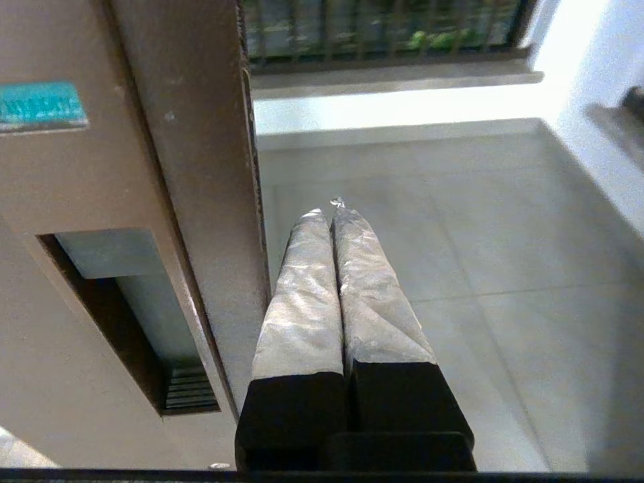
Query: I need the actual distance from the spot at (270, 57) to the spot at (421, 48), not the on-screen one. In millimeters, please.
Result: 601 millimeters
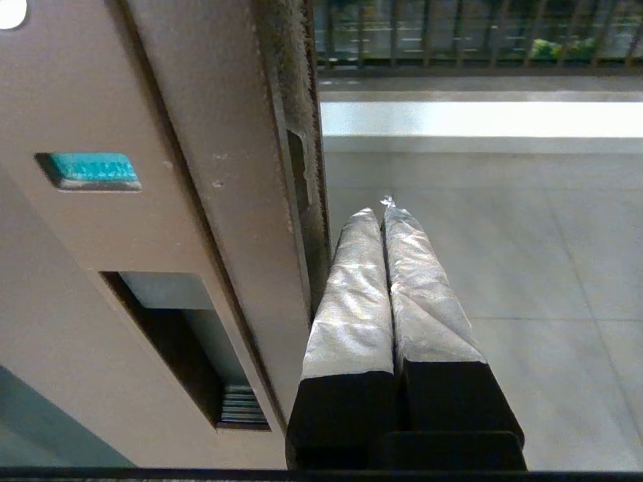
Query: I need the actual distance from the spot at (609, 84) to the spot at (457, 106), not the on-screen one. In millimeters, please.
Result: 545 millimeters
